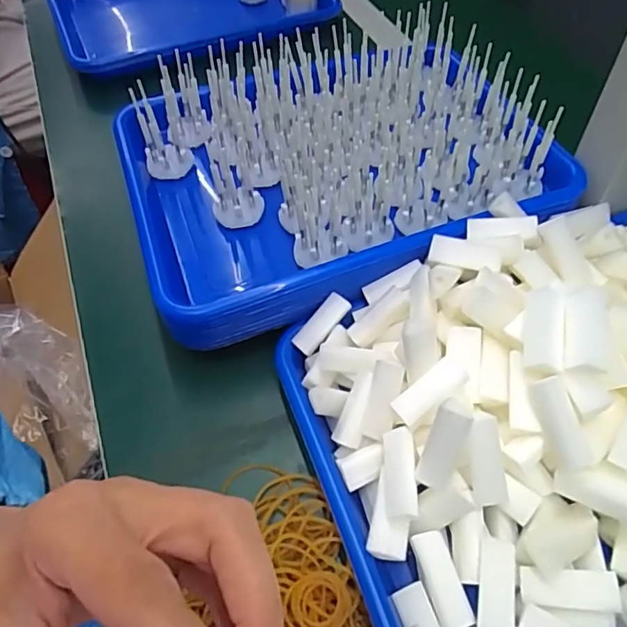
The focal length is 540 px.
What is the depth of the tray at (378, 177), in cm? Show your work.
Edges: (142, 247), (562, 107)
True size ≈ 36.0 cm
Apparent size = sqrt((562 - 142)^2 + (247 - 107)^2) = 443 px
Distance from the camera = focal length * true size / apparent size = 540 * 36.0 / 443 = 43.9 cm
